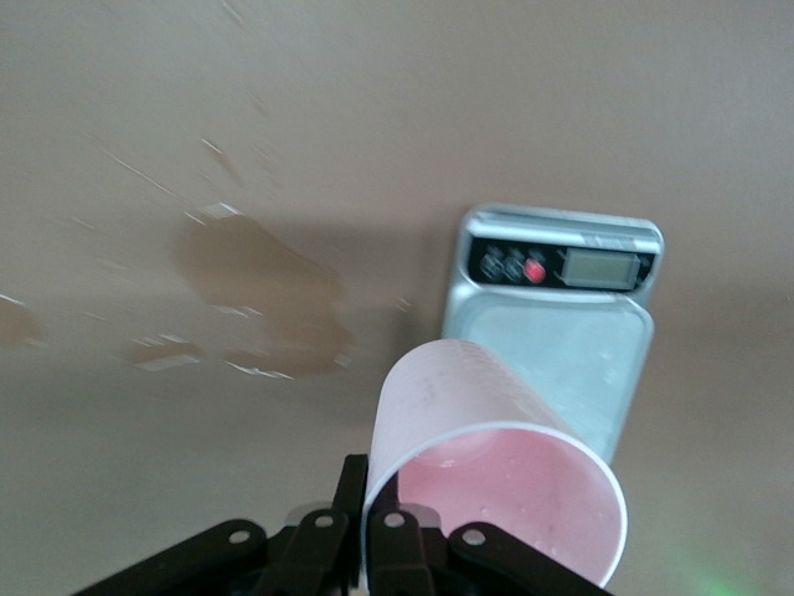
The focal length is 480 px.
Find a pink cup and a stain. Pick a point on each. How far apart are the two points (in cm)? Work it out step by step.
Pink cup: pixel (478, 447), depth: about 21.3 cm
Stain: pixel (241, 270), depth: about 29.0 cm
Offset across the image: about 15.5 cm
Depth offset = 29.0 - 21.3 = 7.7 cm
Distance = sqrt(offset across the image^2 + depth offset^2) = sqrt(15.5^2 + 7.7^2) = 17.3 cm
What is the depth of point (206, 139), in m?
0.260
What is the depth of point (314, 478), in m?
0.358
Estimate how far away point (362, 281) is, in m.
0.311
